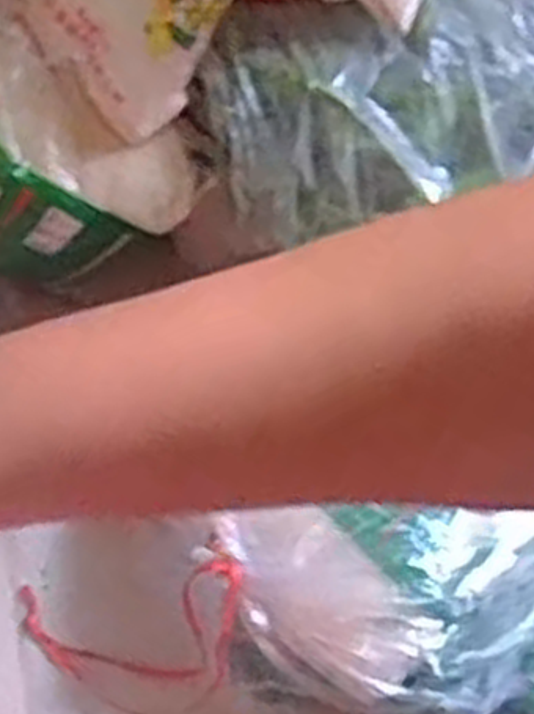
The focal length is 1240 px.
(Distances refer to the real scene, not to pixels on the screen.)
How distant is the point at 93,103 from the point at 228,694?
1.584 feet

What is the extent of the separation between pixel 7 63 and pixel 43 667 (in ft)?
1.614

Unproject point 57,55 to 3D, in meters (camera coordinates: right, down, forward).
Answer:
(-0.159, -0.226, 0.951)

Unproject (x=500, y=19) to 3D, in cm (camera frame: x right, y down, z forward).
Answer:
(17.1, -24.8, 96.5)

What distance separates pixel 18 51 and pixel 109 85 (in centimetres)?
9.2

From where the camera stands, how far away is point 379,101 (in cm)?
94.3

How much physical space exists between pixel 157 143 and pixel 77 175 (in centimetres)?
6.5

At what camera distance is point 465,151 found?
962mm

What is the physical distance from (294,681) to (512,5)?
53.9 cm

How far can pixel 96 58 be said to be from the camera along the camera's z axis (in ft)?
3.044

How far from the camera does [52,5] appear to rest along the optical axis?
0.948 m

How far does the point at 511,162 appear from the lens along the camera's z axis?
3.179 ft

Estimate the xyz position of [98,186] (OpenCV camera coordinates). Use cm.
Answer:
(-12.8, -12.8, 94.5)

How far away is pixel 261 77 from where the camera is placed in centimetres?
92.3

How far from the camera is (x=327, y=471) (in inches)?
12.44

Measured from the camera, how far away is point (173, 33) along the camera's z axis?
2.911 feet

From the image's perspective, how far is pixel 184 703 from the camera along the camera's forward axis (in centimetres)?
102.5
